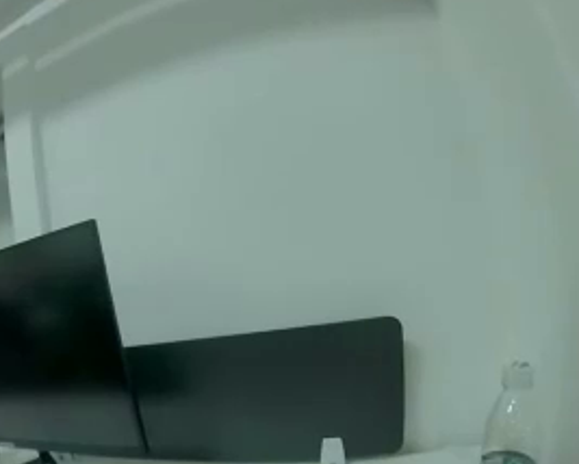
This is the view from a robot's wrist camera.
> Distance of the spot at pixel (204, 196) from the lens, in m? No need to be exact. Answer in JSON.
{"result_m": 0.60}
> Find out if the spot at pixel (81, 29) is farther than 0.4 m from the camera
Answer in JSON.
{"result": true}
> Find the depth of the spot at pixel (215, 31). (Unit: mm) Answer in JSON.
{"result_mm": 642}
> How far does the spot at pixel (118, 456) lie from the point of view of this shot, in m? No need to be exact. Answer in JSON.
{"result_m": 0.51}
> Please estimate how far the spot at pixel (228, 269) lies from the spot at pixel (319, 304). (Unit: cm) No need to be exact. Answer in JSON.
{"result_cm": 17}
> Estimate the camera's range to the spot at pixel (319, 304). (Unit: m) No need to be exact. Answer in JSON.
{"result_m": 0.58}
